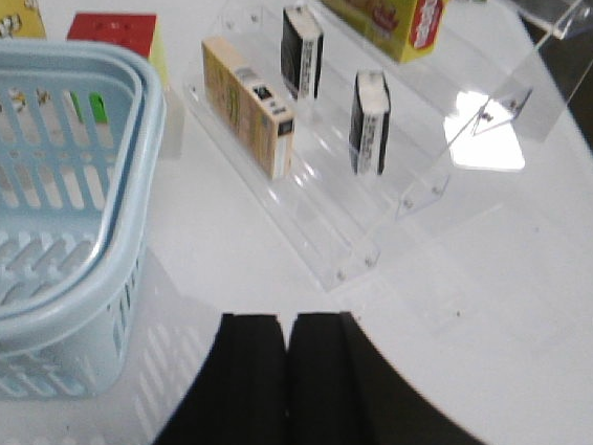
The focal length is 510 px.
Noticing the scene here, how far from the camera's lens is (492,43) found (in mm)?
762

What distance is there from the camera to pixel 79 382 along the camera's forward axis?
1.125 ft

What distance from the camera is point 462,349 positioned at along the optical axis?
445 mm

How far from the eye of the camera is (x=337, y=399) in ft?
0.289

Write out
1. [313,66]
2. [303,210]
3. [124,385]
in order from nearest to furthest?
[124,385], [313,66], [303,210]

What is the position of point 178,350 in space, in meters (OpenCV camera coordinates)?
(-0.096, 0.104, 0.420)

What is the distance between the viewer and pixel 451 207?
54.5 cm

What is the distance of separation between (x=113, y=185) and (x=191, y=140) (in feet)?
0.988

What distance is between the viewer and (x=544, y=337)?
1.507 feet

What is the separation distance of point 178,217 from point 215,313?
11.3cm

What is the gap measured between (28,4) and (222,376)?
539 mm

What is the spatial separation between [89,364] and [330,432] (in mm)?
290

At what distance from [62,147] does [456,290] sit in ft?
1.189

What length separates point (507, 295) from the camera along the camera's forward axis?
48.3 centimetres

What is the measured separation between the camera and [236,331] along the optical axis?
0.350 feet

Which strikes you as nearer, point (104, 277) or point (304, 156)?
point (104, 277)

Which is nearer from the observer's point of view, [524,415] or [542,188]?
[524,415]

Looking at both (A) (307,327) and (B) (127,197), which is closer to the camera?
(A) (307,327)

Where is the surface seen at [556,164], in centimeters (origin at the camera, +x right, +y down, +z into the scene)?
(29.4, -6.6, 60.0)

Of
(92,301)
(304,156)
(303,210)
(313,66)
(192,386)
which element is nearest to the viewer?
(192,386)

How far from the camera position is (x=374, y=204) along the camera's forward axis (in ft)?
1.766

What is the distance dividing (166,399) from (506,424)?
10.31 inches

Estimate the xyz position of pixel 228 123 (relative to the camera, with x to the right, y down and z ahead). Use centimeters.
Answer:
(-7.5, -11.1, 57.1)
